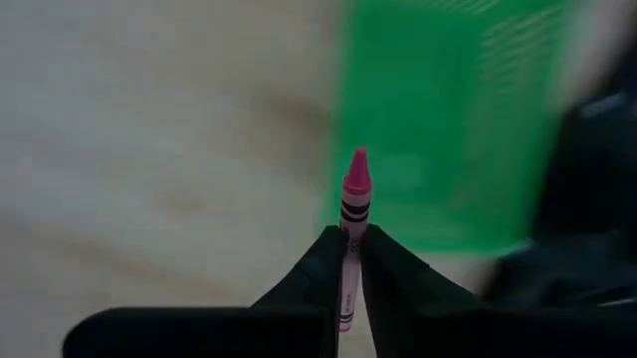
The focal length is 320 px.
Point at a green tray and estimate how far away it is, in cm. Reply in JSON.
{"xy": [445, 103], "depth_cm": 21.0}
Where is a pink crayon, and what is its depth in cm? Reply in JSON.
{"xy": [356, 182], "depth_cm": 9.6}
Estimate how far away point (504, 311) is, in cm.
3.5
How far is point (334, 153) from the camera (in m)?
0.213
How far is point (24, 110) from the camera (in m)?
0.182
